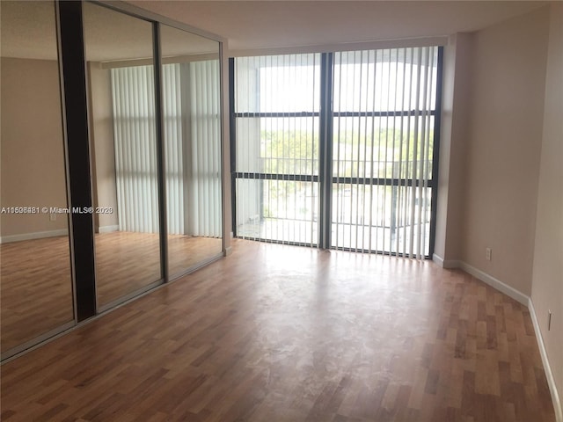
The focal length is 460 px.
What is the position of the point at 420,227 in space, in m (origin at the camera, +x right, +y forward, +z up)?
(1.77, 5.80, -0.21)

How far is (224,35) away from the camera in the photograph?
5.33m

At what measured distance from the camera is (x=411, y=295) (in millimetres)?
4516

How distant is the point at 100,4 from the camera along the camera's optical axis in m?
3.73

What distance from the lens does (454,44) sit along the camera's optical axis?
5.11m

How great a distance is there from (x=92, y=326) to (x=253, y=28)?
11.0 ft

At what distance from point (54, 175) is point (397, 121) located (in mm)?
3937

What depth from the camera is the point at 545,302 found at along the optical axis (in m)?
3.35

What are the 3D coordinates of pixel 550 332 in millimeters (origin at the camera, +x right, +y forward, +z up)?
(1810, 3084, -821)

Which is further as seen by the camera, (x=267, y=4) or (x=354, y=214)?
(x=354, y=214)

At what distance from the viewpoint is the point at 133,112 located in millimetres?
4254

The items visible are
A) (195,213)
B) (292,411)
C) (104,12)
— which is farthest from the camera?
(195,213)

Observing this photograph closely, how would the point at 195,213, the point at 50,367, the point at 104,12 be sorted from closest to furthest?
the point at 50,367, the point at 104,12, the point at 195,213

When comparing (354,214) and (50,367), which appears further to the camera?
(354,214)

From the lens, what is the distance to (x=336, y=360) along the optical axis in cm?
319

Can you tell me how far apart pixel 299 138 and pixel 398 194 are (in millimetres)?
1526

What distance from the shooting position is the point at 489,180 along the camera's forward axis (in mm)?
4840

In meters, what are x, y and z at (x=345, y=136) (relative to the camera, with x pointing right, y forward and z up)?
(0.83, 5.99, 0.97)

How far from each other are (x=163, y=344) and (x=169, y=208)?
172 cm

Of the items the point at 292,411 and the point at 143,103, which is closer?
the point at 292,411

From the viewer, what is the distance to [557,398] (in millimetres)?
2609

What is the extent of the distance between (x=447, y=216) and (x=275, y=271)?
2120 mm

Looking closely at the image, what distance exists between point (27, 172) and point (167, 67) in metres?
1.93
